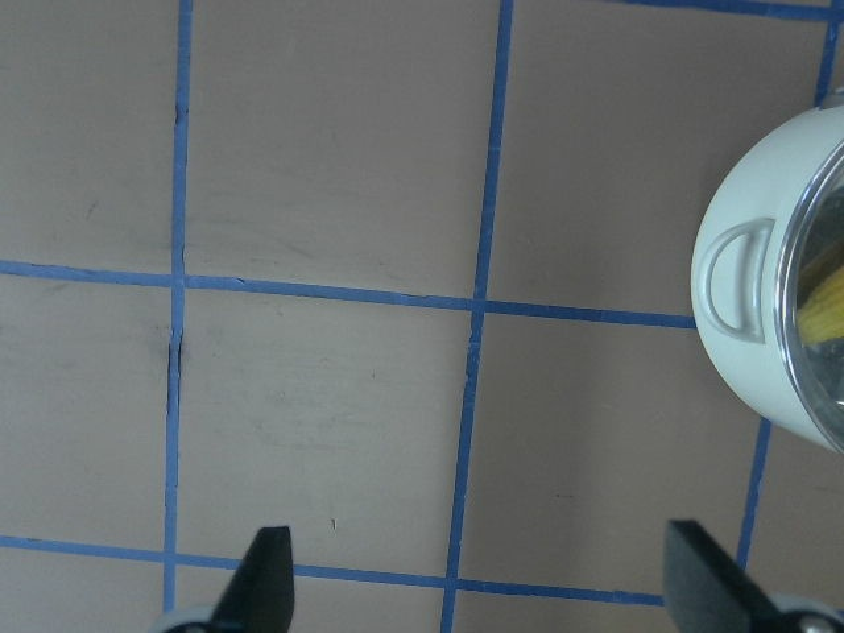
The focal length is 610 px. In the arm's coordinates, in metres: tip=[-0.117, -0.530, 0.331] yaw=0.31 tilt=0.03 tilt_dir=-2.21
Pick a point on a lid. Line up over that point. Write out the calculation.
Lid: at (810, 280)
Where the gripper would land: (452, 338)
Error right in the image: about 0.251 m
Error up in the image: about 0.048 m
Image right, in the arm's axes = (cos(yaw), sin(yaw)) = (cos(0.31), sin(0.31)) = (0.952, 0.305)
Image up, in the arm's axes = (-sin(yaw), cos(yaw)) = (-0.305, 0.952)
Move = error right * image right + error up * image up = 0.251 * (0.952, 0.305) + 0.048 * (-0.305, 0.952) = (0.224, 0.122) m
Target = tip + move = (-0.117, -0.530) + (0.224, 0.122) = (0.107, -0.408) m
Length of the move = sqrt(0.224^2 + 0.122^2) = 0.255 m
Already lined up (within 0.02 m)? 0.255 >= 0.02, so no
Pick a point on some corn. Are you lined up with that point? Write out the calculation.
Corn: at (822, 313)
Where the gripper would land: (452, 338)
Error right in the image: about 0.245 m
Error up in the image: about 0.028 m
Image right, in the arm's axes = (cos(yaw), sin(yaw)) = (cos(0.31), sin(0.31)) = (0.952, 0.305)
Image up, in the arm's axes = (-sin(yaw), cos(yaw)) = (-0.305, 0.952)
Move = error right * image right + error up * image up = 0.245 * (0.952, 0.305) + 0.028 * (-0.305, 0.952) = (0.225, 0.101) m
Target = tip + move = (-0.117, -0.530) + (0.225, 0.101) = (0.108, -0.429) m
Length of the move = sqrt(0.225^2 + 0.101^2) = 0.247 m
Lined up (within 0.02 m)? 0.247 >= 0.02, so no
